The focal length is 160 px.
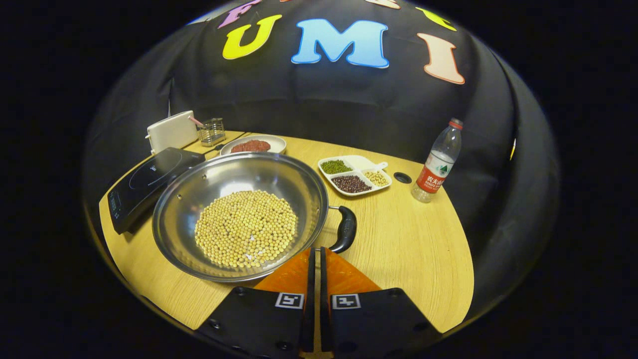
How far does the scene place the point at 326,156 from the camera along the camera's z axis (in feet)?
1.617

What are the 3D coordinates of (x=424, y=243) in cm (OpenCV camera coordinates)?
(19.1, 12.4, 22.8)

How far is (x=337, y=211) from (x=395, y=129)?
422 mm

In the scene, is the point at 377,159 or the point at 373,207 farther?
the point at 377,159

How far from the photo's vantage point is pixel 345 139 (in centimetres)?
58.9

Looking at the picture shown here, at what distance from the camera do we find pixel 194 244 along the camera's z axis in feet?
0.558

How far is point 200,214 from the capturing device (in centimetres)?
22.3

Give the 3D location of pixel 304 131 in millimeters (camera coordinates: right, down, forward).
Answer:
(-65, -241, 617)

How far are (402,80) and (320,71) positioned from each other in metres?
0.295

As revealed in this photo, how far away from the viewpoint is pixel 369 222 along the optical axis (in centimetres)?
27.5

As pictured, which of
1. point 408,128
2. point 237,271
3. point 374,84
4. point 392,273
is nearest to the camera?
point 237,271

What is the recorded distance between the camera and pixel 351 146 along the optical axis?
59.9 centimetres

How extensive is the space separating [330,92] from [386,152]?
33.0cm

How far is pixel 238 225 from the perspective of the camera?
226mm

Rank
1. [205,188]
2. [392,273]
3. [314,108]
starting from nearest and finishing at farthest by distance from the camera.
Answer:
[392,273] < [205,188] < [314,108]

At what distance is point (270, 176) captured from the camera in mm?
298

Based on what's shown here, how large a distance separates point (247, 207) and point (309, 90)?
51.4 centimetres

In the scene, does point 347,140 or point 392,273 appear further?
point 347,140

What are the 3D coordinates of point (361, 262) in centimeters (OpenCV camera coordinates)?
(6.1, 13.1, 20.3)

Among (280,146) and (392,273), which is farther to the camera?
(280,146)

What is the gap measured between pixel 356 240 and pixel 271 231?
13.5 cm

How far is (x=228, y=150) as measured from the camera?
1.459ft

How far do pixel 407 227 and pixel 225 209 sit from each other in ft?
1.121
